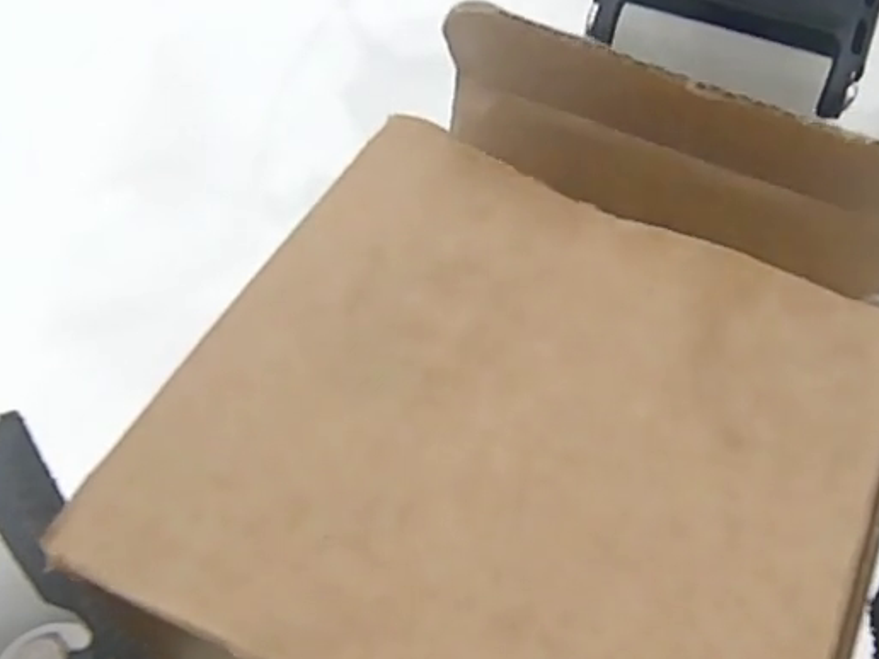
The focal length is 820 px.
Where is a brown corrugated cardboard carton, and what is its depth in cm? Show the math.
Position in the image: (511, 506)
Edges: (204, 340), (869, 570)
Span in pixels = sqrt((869 - 204)**2 + (570 - 340)**2) = 704 px
Real span ~ 8.9 cm
Depth = focal length * real span / span in pixels = 820 * 8.9 / 704 = 10.4 cm
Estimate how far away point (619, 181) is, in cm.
12.6
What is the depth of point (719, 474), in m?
0.102
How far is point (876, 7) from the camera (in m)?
0.144
